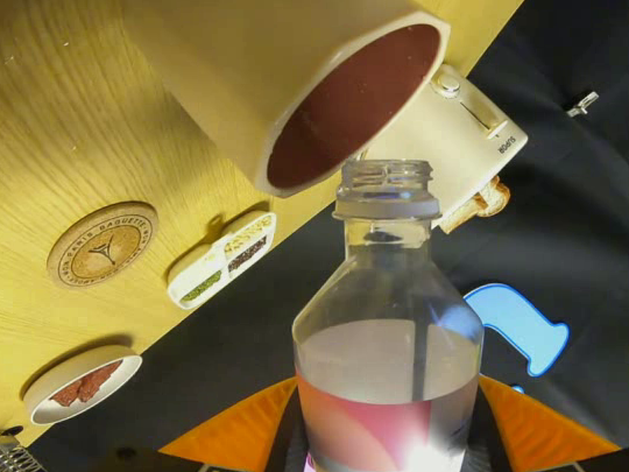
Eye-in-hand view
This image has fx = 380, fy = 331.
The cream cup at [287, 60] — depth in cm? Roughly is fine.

8 centimetres

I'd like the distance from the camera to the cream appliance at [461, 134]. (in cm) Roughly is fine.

39 centimetres

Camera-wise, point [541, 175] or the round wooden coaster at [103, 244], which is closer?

the round wooden coaster at [103, 244]

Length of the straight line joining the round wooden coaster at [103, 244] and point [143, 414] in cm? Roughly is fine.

58 centimetres

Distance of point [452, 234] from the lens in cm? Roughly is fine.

80 centimetres

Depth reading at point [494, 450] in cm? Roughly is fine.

8 centimetres

